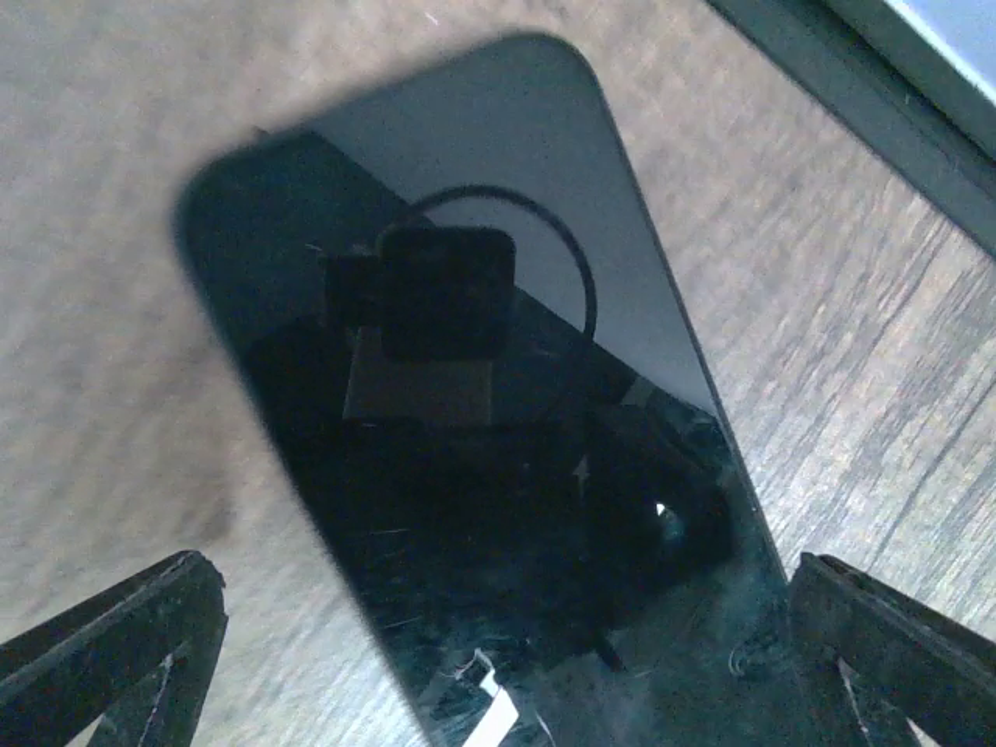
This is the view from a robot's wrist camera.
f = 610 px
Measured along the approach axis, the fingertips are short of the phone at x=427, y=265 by 1.2 inches.
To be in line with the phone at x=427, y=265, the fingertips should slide 0.5 inches left.
